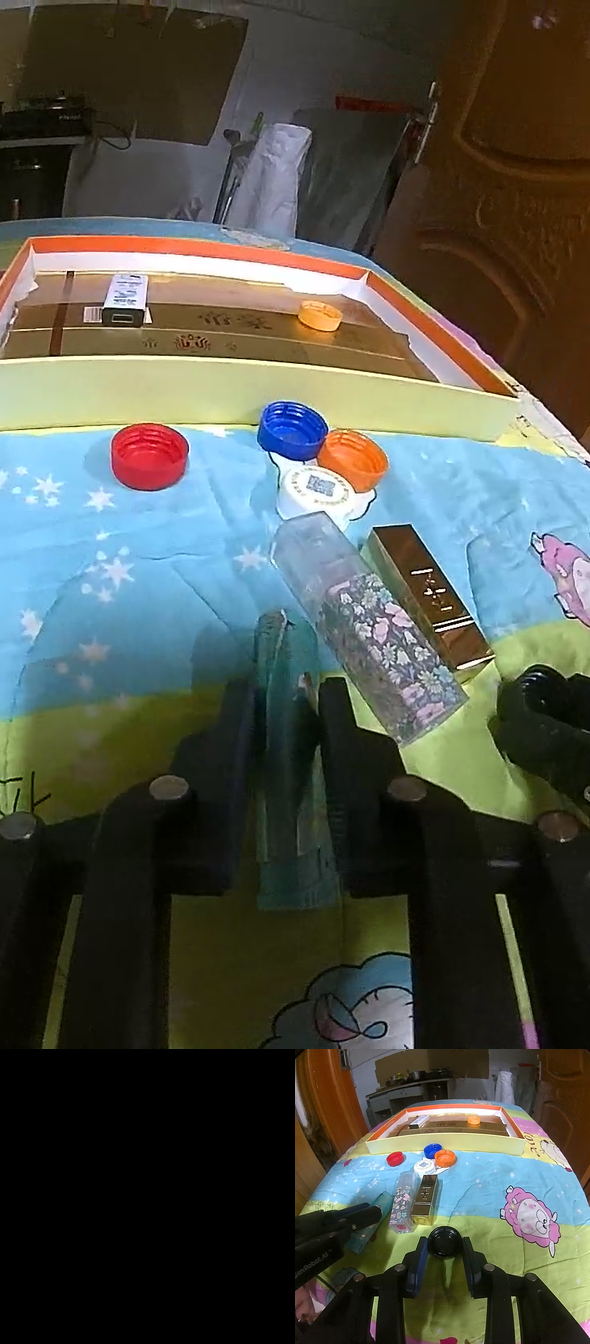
Checking: how far is the black round lid at (445, 1241) from the cartoon-print cloth at (493, 1176)? A rough figure will do. Tell me briefly. Answer: Roughly 5 in.
Please compare the cartoon-print cloth at (493, 1176) and the kitchen counter at (402, 1087) and say which is nearer to the camera. Tell me briefly. Answer: The cartoon-print cloth, it seems.
Quick check: how far is the kitchen counter at (402, 1087) from point (378, 1122)? A rough figure will do. Tell me briefly. Answer: 30 in
What's the z-distance of the black round lid at (445, 1241) from the camera? A rough figure will do. Tell me briefly. Answer: Estimated at 5 in.
